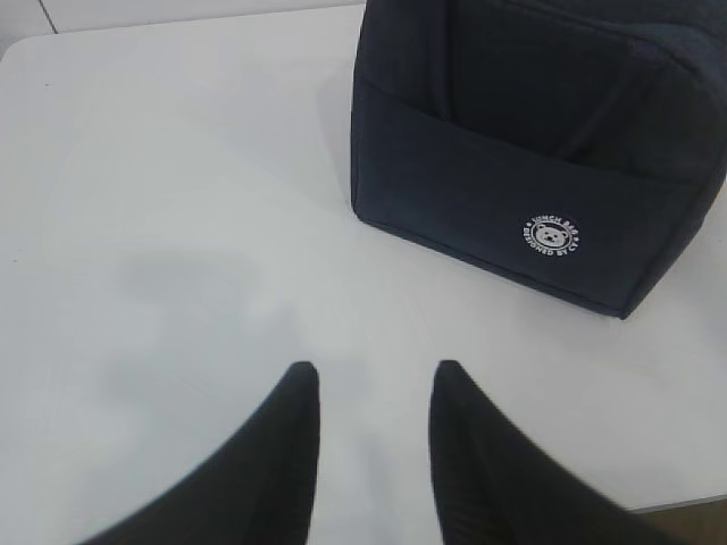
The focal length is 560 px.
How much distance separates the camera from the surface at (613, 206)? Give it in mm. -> 293 mm
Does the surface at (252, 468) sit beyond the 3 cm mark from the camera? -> Yes
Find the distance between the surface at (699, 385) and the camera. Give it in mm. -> 331 mm
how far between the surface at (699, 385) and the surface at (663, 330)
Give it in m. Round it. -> 0.04 m
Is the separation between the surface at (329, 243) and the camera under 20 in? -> Yes
